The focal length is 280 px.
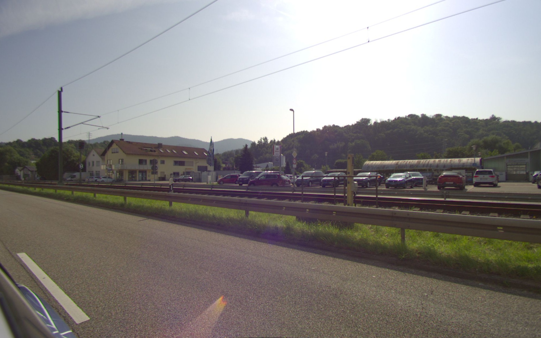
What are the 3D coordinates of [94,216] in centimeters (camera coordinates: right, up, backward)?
(-623, -171, -1020)

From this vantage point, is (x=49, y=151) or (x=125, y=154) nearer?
(x=125, y=154)

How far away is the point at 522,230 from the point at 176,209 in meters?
8.72

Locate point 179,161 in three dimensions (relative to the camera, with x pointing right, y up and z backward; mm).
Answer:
(-23805, 1744, -76948)

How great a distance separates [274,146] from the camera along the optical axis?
112ft

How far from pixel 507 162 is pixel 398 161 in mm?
24823

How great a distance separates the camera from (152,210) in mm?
10185

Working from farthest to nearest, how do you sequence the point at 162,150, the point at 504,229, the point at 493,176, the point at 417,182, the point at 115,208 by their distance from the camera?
1. the point at 162,150
2. the point at 417,182
3. the point at 493,176
4. the point at 115,208
5. the point at 504,229

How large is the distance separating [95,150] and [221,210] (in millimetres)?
84374

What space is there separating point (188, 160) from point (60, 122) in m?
52.1

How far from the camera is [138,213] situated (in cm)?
1029

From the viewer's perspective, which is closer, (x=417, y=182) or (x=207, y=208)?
(x=207, y=208)

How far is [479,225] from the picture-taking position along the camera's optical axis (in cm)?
423

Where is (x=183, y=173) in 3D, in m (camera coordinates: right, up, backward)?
(-23.09, -1.62, -77.82)

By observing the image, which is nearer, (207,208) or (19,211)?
(207,208)

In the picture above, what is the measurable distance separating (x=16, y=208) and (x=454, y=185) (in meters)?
28.5

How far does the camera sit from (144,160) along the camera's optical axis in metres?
68.6

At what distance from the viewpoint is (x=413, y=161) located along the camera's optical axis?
224 ft

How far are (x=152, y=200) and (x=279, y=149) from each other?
25097 millimetres

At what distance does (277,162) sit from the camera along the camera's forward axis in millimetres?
34566

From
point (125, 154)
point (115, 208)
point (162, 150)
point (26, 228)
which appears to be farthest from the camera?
point (162, 150)

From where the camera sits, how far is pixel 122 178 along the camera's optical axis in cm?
6649

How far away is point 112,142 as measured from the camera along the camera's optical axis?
221 feet
